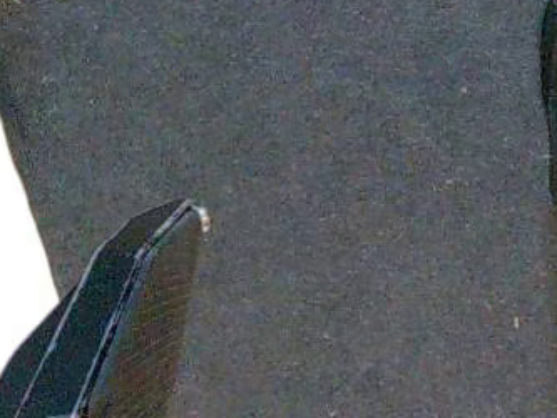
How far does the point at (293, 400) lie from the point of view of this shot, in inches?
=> The point at (293, 400) sits about 26.6 inches away.
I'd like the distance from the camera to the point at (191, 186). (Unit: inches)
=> 24.9 inches.
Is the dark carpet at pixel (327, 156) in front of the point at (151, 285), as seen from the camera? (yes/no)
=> No.
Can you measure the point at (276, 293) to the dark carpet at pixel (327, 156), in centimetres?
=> That's roughly 13.9 centimetres.
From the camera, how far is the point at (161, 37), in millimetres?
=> I'd estimate 597 millimetres.
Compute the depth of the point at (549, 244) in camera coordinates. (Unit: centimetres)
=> The camera is 58.6 centimetres from the point at (549, 244).
